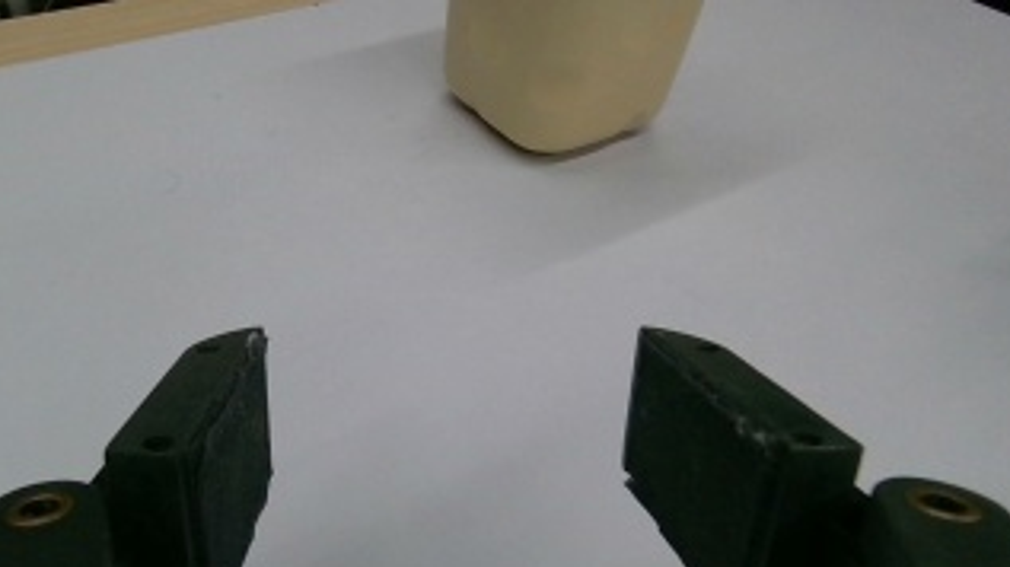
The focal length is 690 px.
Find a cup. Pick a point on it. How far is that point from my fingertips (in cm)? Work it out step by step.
Where the fingertips would meet: pixel (470, 421), depth ≈ 11.2 cm
Cup: pixel (571, 65), depth ≈ 25.9 cm
Ahead = object depth − fingertip depth = 25.9 − 11.2 = 14.7 cm
Right of the fingertips ≈ 5.2 cm
Down from the fingertips ≈ -12.6 cm
Straight-line distance = √(ahead² + right² + down²) = √(14.7² + 5.2² + (-12.6)²) = 20.0 cm
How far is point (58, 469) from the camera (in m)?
0.181
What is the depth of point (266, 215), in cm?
25.8
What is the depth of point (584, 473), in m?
0.194
